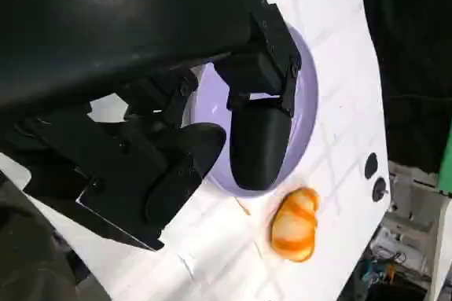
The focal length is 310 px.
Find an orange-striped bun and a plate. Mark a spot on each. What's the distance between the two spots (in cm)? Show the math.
Orange-striped bun: at (294, 224), depth ≈ 40.4 cm
Plate: at (306, 100), depth ≈ 40.5 cm
Difference in the image plane ≈ 16.2 cm
Depth difference = 40.5 - 40.4 = 0.1 cm
Straight-line distance = √(difference in the image plane² + depth difference²) = √(16.2² + 0.1²) = 16.2 cm
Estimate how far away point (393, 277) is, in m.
2.03
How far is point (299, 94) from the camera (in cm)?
40.5
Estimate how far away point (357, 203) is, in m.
0.61
